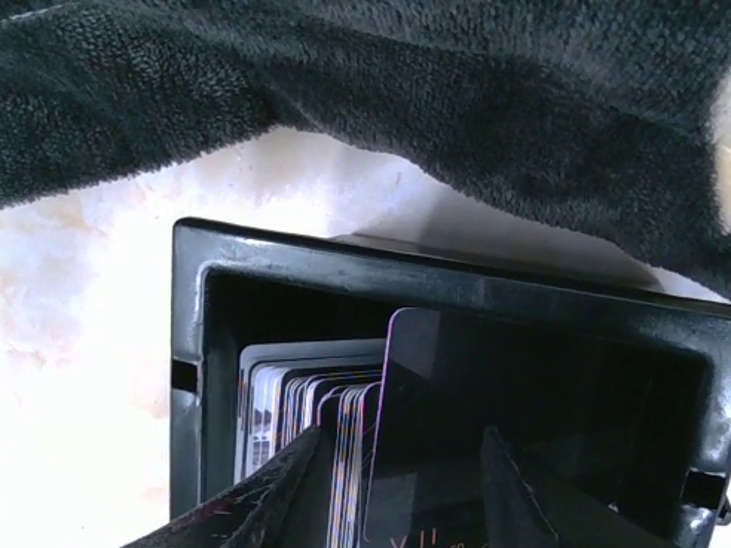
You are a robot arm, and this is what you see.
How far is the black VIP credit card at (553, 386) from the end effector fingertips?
The distance separating the black VIP credit card at (553, 386) from the fingertips is 3 centimetres.
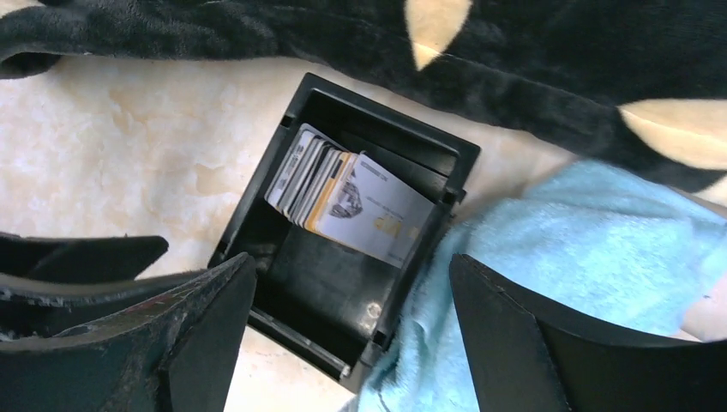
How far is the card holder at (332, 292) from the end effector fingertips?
The distance separating the card holder at (332, 292) from the fingertips is 16 centimetres.
